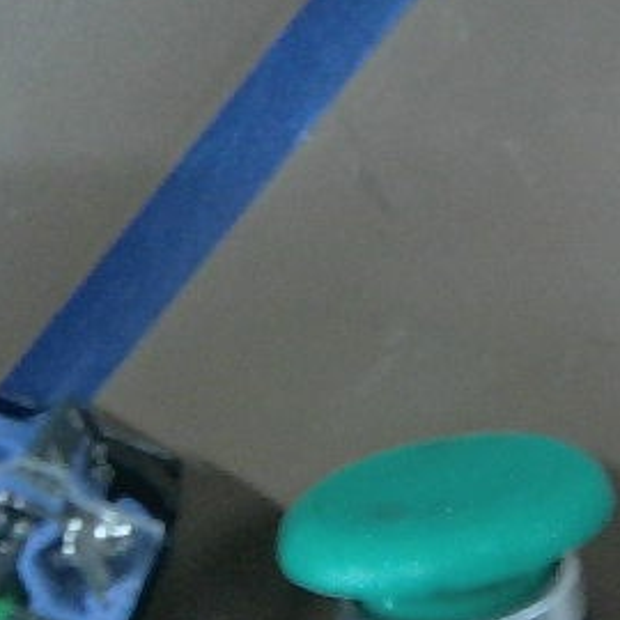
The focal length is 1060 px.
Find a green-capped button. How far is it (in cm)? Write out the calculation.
Location: (442, 531)
Edge pixels: (283, 568), (611, 496)
Size in pixels = √((611 − 283)² + (568 − 496)²) = 336 px
True size ≈ 4.0 cm
Depth = focal length × true size ÷ size in pixels = 1060 × 4.0 ÷ 336 = 12.6 cm
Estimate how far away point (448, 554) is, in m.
0.117
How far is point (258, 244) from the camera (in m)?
0.136
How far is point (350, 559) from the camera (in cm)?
11.8
